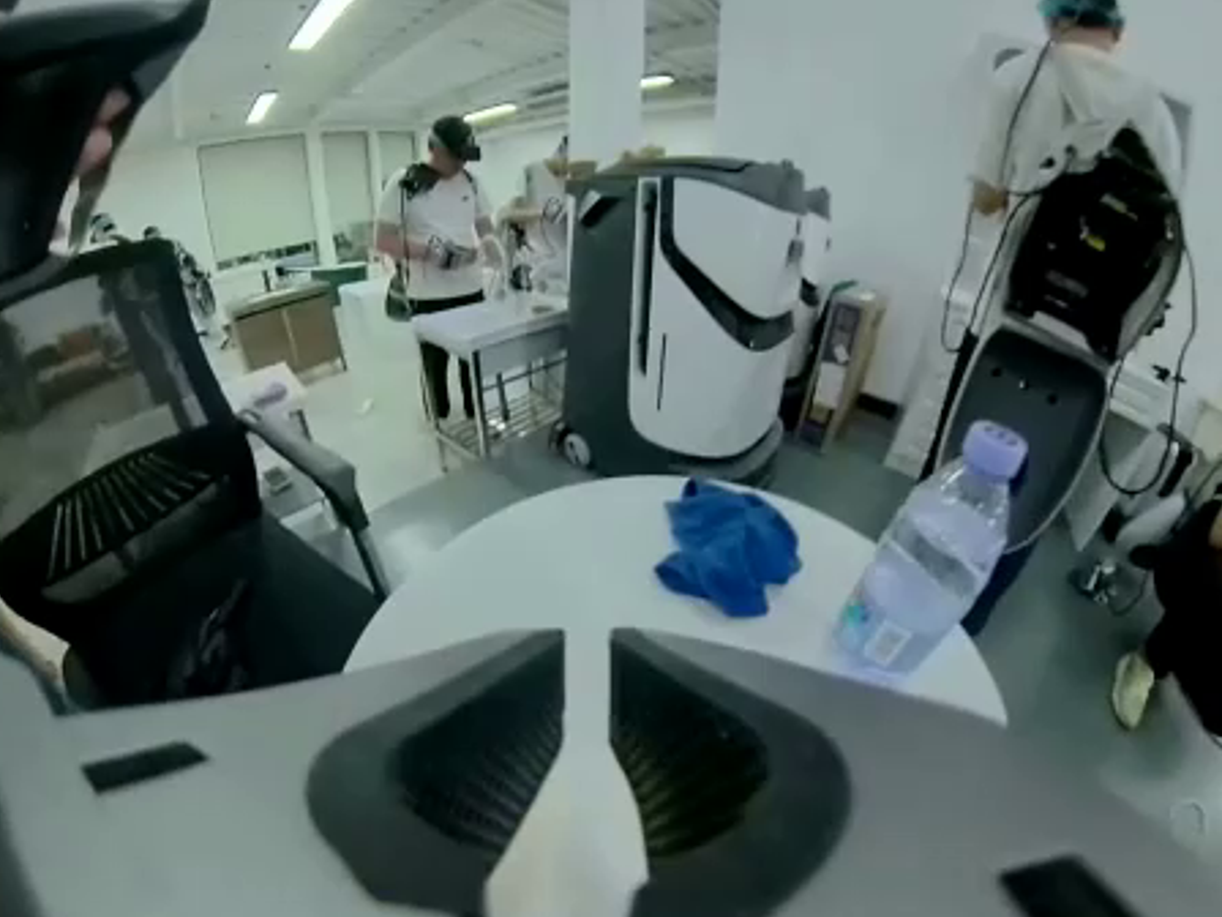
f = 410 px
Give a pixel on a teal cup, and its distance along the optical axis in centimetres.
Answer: not in view
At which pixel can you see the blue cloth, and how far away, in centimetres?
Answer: (732, 549), 30.0 cm
